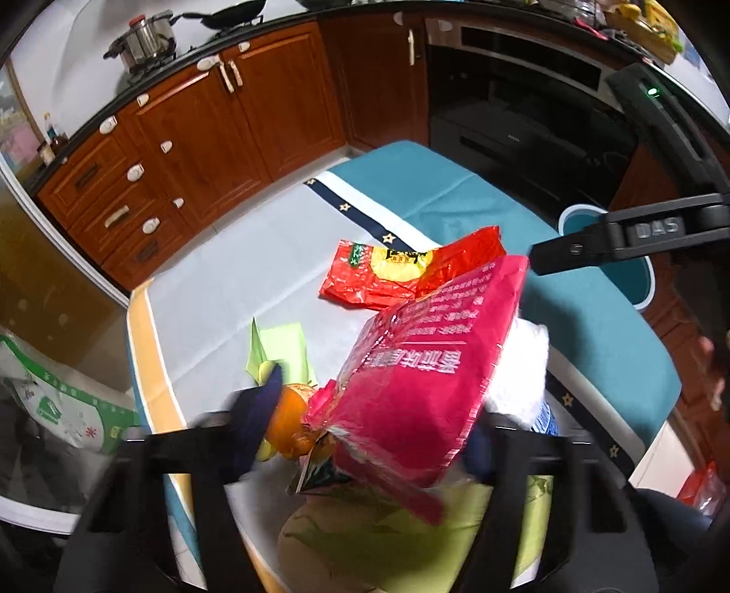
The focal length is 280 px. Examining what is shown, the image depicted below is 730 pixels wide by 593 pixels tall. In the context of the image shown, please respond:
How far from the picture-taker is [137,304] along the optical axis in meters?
0.337

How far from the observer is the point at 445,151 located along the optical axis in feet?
2.571

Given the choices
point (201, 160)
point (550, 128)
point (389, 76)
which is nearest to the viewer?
point (550, 128)

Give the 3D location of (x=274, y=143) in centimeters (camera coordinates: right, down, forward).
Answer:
(-33.0, -61.8, 98.0)

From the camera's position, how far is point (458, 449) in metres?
0.072

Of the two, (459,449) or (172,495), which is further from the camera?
(172,495)

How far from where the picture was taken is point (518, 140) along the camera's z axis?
53.8 centimetres

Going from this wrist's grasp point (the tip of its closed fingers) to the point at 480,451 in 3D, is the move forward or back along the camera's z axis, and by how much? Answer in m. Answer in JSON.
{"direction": "back", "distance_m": 0.063}

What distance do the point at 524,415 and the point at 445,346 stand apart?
0.048 metres

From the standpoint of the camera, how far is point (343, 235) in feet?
1.107

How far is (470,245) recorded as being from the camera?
0.786ft

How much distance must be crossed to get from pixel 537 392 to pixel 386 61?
38.16 inches

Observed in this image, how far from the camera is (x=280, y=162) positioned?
1061 mm

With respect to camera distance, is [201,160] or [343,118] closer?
[201,160]

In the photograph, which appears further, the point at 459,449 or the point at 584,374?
the point at 584,374

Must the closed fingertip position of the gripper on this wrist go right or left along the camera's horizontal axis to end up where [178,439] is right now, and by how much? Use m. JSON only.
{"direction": "left", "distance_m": 0.053}

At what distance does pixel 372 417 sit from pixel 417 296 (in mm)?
180

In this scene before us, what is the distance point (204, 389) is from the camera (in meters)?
0.255

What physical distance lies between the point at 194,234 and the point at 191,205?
13.0 cm

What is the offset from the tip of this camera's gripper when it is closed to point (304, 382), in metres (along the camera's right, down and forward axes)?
(-0.047, 0.044, 0.114)

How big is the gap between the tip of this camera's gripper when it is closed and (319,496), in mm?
90

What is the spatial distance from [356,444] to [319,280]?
0.723ft

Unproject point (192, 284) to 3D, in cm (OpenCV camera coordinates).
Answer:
(-22.4, -1.6, 33.7)

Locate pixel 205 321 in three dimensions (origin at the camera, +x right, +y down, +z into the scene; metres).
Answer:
(-0.182, 0.031, 0.301)

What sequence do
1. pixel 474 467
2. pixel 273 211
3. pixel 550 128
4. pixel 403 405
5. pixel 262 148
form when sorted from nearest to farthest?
pixel 474 467
pixel 403 405
pixel 273 211
pixel 550 128
pixel 262 148

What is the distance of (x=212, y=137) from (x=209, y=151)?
5.7cm

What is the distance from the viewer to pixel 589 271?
25.9cm
